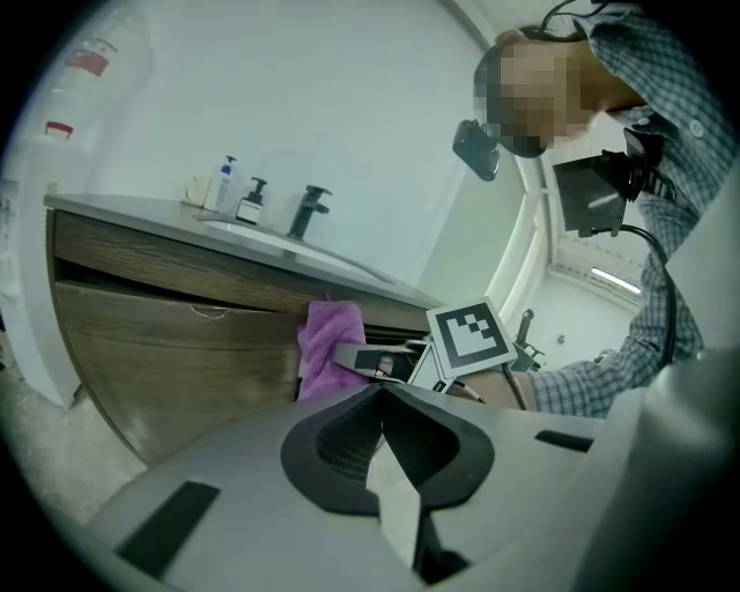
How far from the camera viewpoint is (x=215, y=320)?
6.61 inches

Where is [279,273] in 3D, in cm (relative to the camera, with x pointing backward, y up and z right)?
(-19.1, 2.8, -11.4)

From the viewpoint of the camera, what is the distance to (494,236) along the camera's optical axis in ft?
5.372

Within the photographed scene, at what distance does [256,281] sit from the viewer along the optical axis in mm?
179

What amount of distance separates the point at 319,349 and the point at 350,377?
0.177 feet

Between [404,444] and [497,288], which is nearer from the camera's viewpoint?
[404,444]

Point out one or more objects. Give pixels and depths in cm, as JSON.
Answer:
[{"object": "cloth", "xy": [327, 347], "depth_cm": 21.7}, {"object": "black faucet", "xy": [308, 211], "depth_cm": 51.2}]

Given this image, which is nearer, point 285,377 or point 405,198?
point 285,377

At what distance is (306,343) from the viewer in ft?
0.723

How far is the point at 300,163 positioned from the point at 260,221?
0.799ft

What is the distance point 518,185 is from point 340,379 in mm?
2818

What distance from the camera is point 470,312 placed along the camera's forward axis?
14.7 centimetres

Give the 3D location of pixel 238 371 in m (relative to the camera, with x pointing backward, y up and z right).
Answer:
(-0.206, -0.110, -0.200)

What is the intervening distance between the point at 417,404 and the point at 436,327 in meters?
0.081

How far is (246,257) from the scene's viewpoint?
0.157m

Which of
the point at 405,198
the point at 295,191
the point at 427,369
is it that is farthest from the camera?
the point at 405,198

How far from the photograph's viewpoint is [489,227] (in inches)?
59.45

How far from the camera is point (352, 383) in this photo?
0.642 ft
